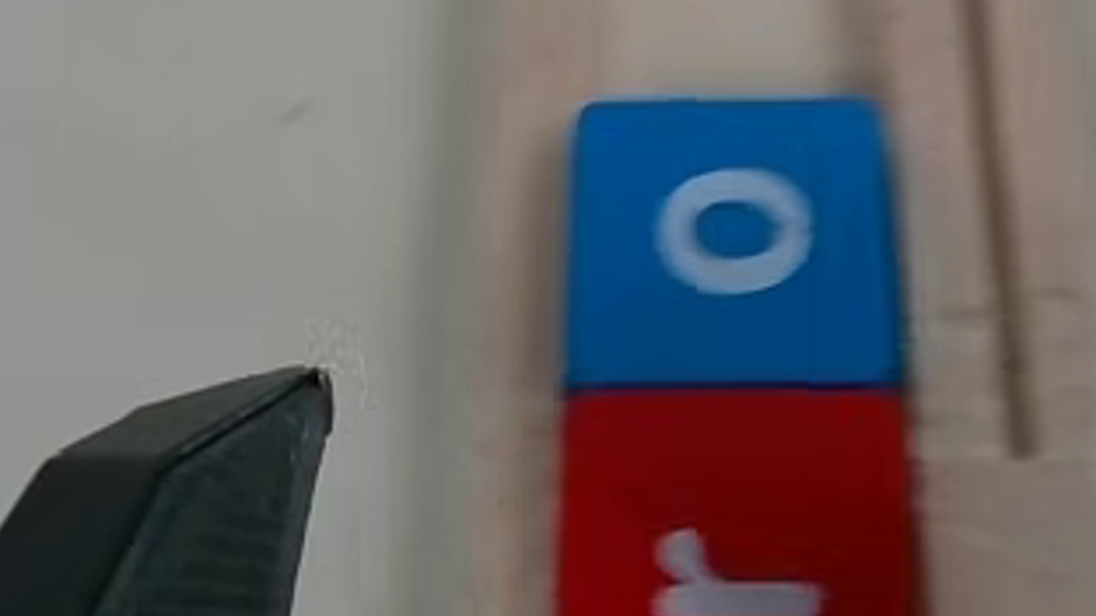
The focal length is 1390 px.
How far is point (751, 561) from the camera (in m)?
0.12
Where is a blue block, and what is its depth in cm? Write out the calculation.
Location: (733, 222)
Endpoints: (570, 244), (889, 239)
Span in the image = √((889 − 570)² + (244 − 239)²) = 319 px
True span ≈ 3.2 cm
Depth = focal length × true span ÷ span in the image = 1390 × 3.2 ÷ 319 = 13.9 cm
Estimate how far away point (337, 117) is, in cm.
16.6
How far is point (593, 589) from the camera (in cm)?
12.4
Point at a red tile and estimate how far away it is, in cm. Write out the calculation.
Location: (740, 607)
Endpoints: (558, 568), (915, 568)
Span in the image = 915 − 558 = 357 px
True span ≈ 3.2 cm
Depth = focal length × true span ÷ span in the image = 1390 × 3.2 ÷ 357 = 12.5 cm
